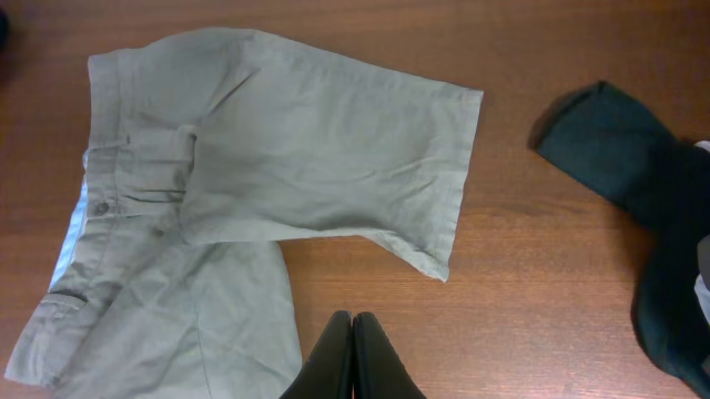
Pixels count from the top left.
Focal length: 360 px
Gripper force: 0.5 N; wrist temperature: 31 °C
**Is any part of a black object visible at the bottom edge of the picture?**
Yes, a black pointed object is visible at the bottom edge.

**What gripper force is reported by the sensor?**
0.5 N

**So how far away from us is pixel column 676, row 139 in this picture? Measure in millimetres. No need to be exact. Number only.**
407

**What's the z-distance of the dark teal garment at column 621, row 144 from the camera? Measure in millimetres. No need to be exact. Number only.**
396

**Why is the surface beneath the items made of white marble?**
The surface is not white marble; it is brown and has the appearance of wood.

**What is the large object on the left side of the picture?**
A grey-green garment

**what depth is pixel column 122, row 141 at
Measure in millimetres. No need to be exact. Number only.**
475

